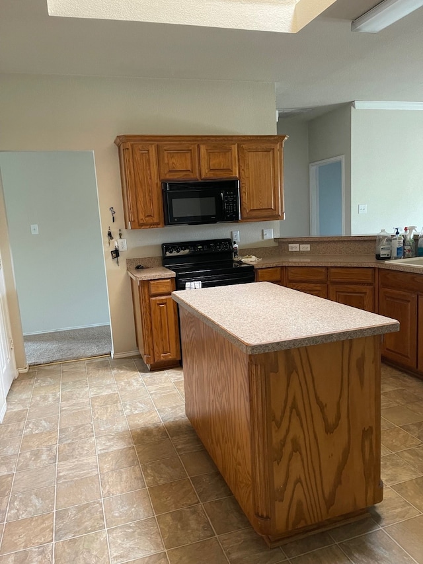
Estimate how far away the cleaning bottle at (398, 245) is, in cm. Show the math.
Endpoints: (397, 227), (397, 259)
True span ≈ 26.5 cm
Span in the image = 259 − 227 = 32 px
Focal length ≈ 420 px
Depth = focal length × true span ÷ span in the image = 420 × 26.5 ÷ 32 = 347.8 cm
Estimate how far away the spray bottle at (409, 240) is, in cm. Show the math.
Endpoints: (410, 226), (409, 257)
True span ≈ 27.4 cm
Span in the image = √((410 − 409)² + (257 − 226)²) = 31 px
Depth = focal length × true span ÷ span in the image = 420 × 27.4 ÷ 31 = 371.2 cm
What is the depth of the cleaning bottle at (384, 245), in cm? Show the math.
Endpoints: (383, 229), (383, 260)
True span ≈ 25.7 cm
Span in the image = 260 − 229 = 31 px
Depth = focal length × true span ÷ span in the image = 420 × 25.7 ÷ 31 = 348.2 cm
